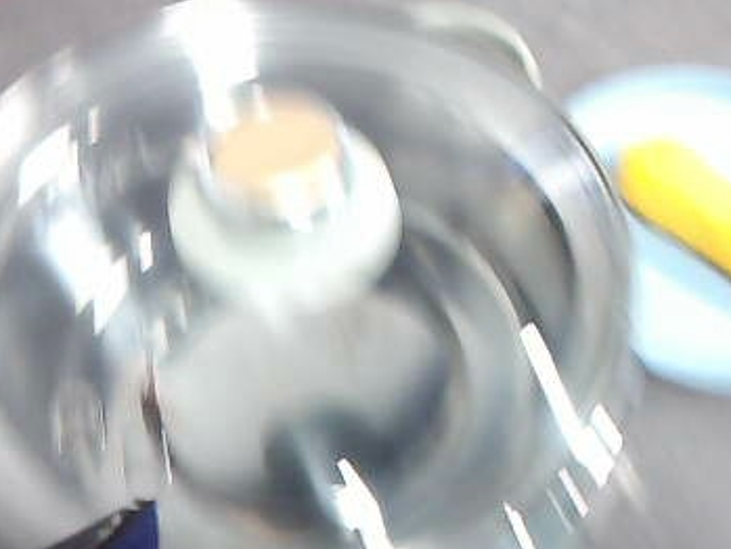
the lid at (271, 250) depth estimate (cm) ... 29.6
depth at point (495, 365) (cm) ... 41.4
farther from lens, point (254, 189) or point (24, 413) ... point (24, 413)
point (350, 195) or point (606, 212) farther away ... point (606, 212)
